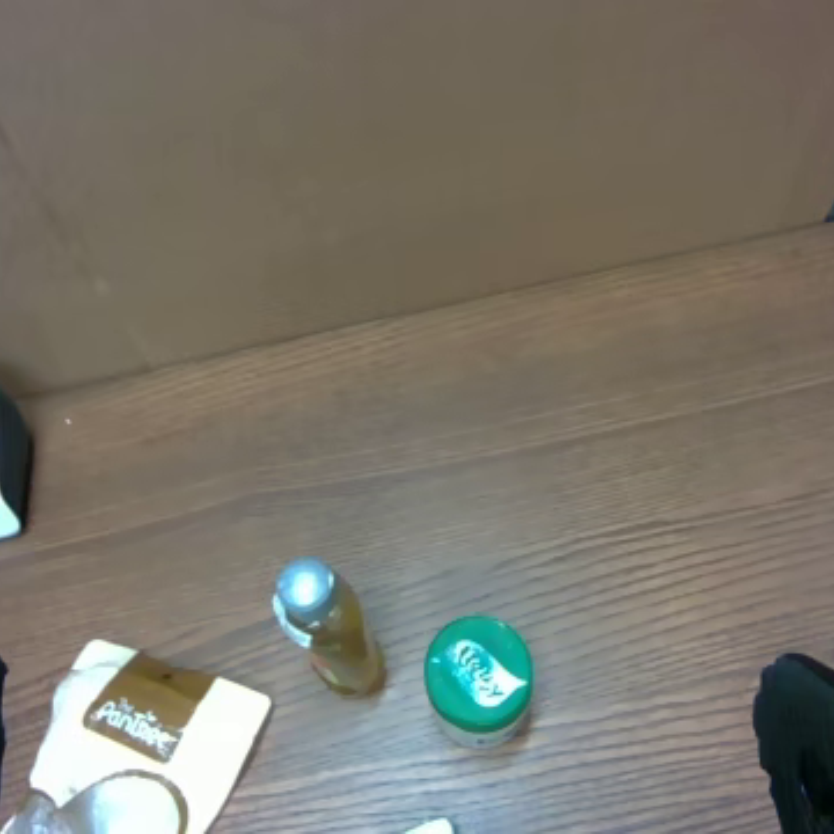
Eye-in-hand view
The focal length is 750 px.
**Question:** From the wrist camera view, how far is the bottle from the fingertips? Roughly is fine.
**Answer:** 34 cm

